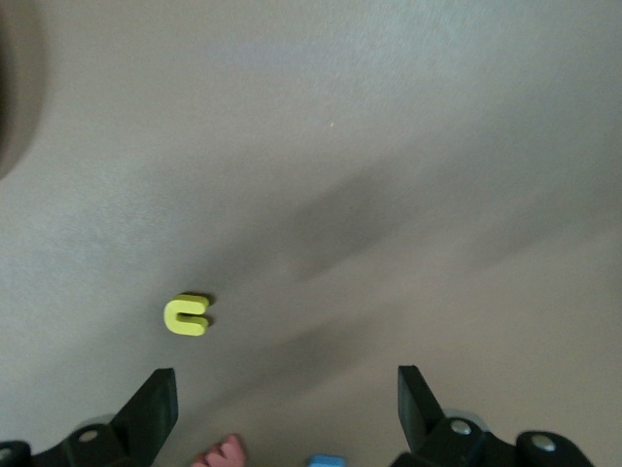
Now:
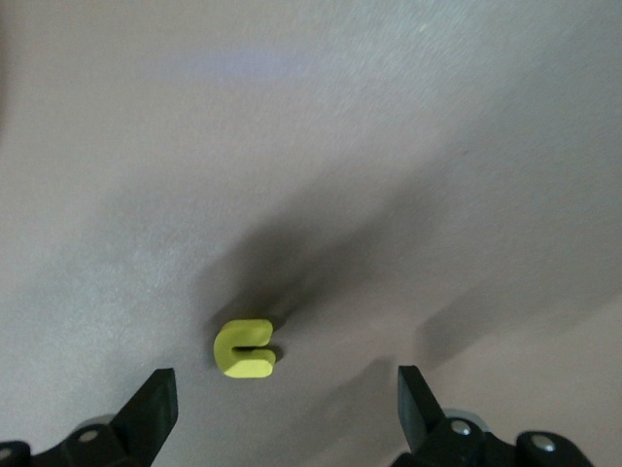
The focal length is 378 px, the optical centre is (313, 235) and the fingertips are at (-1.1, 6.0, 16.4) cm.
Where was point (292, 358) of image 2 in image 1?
[220, 325]
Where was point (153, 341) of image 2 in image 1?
[121, 301]
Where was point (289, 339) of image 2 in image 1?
[222, 309]
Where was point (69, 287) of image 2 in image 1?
[65, 253]
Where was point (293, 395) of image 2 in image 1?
[217, 350]
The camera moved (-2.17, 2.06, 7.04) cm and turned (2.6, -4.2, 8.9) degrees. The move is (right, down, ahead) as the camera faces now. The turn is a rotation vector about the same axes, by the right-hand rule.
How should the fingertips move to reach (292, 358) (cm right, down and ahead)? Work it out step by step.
Match in image 1: (220, 325)
Lens distortion: small
Corrected for the turn = (220, 325) rotated by (-2.6, 4.2, -8.9) degrees = (264, 353)
Shift in x = 264 - 292 = -28 px
Pixels from centre = 264 - 313 = -49 px
Depth = (focal length * move right - pixels from centre * move ahead) / shift = (378 * (-2.17) - (-49) * 7.04) / (-28) = (-820.26 - (-344.96)) / (-28) = -475.3 / (-28) = 17.0 cm
Right of the camera = (x - centre x) * depth / focal length = (292 - 313) * 17.0 / 378 = -0.9 cm
Down from the camera = (y - centre y) * depth / focal length = (358 - 235) * 17.0 / 378 = 5.5 cm
Offset = (right, down, depth) - fingertips = (-0.9, 5.5, 17.0) - (-1.1, 6.0, 16.4) = (0.2, -0.5, 0.6) cm
Between the fingers? maybe
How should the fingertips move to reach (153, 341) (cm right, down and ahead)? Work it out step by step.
Match in image 1: (121, 301)
Lens distortion: small
Corrected for the turn = (121, 301) rotated by (-2.6, 4.2, -8.9) degrees = (166, 343)
Shift in x = 166 - 153 = 13 px
Pixels from centre = 166 - 313 = -147 px
Depth = (focal length * move right - pixels from centre * move ahead) / shift = (378 * (-2.17) - (-147) * 7.04) / 13 = (-820.26 - (-1034.88)) / 13 = 214.62 / 13 = 16.5 cm
Right of the camera = (x - centre x) * depth / focal length = (153 - 313) * 16.5 / 378 = -7.0 cm
Down from the camera = (y - centre y) * depth / focal length = (341 - 235) * 16.5 / 378 = 4.6 cm
Offset = (right, down, depth) - fingertips = (-7.0, 4.6, 16.5) - (-1.1, 6.0, 16.4) = (-5.9, -1.4, 0.1) cm
Between the fingers? no
